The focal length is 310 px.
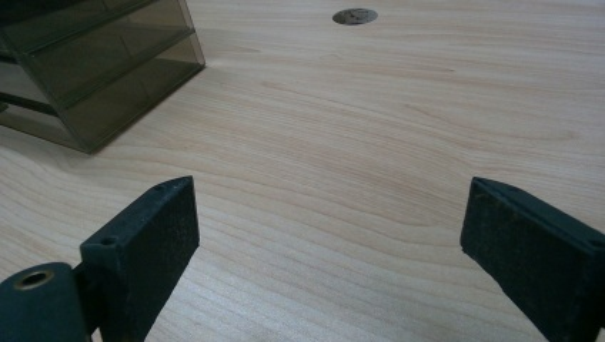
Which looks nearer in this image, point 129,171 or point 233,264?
point 233,264

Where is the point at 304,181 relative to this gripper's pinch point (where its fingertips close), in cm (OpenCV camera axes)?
(-0.7, -0.3, 6.3)

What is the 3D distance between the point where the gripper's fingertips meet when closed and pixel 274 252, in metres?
0.05

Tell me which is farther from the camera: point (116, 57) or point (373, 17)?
point (373, 17)

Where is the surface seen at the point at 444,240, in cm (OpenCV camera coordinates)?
(6.6, 3.1, 14.1)

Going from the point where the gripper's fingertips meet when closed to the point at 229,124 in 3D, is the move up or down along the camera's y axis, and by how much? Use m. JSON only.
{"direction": "up", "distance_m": 0.042}

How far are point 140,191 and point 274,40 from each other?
0.21m

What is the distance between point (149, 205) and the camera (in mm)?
76

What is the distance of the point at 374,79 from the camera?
245 millimetres

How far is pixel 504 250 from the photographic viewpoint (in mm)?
76

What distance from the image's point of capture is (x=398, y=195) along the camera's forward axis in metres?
0.16

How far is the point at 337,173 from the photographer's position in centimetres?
17.8

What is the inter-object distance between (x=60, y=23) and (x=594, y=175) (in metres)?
0.30

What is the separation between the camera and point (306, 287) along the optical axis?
0.13 m

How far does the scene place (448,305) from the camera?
0.399ft

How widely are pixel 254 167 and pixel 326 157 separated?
0.144 ft

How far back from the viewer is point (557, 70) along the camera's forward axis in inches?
8.97

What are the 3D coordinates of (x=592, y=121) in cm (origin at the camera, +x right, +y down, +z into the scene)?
(17.6, -3.0, 18.6)

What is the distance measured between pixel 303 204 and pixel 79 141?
0.16m

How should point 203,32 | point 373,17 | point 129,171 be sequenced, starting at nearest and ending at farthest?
point 129,171 → point 373,17 → point 203,32

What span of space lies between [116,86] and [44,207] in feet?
0.30

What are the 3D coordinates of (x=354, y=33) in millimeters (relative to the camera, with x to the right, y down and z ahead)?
(53, -139, 308)

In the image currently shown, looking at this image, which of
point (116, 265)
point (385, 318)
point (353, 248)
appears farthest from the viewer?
point (353, 248)

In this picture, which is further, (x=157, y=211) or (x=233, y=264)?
(x=233, y=264)

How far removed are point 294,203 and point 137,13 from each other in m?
0.18

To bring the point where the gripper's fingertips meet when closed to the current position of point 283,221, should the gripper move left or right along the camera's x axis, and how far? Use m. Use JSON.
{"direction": "left", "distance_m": 0.018}

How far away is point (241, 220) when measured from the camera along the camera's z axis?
16.2 centimetres
